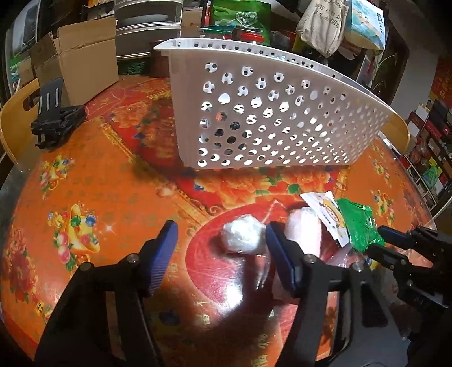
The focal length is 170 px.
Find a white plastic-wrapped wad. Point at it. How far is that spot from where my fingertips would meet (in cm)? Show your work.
Where the fingertips would meet: pixel (221, 224), depth ≈ 13.1 cm
White plastic-wrapped wad: pixel (244, 237), depth ≈ 11.5 cm
Forward = object depth - fingertip depth = 11.5 - 13.1 = -1.6 cm
Right of the fingertips ≈ 1.6 cm
Down from the fingertips ≈ 0.6 cm
Straight-line distance = √(forward² + right² + down²) = √((-1.6)² + 1.6² + 0.6²) = 2.3 cm
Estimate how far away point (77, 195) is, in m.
0.141
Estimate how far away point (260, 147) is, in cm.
15.6
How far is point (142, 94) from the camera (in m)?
0.312
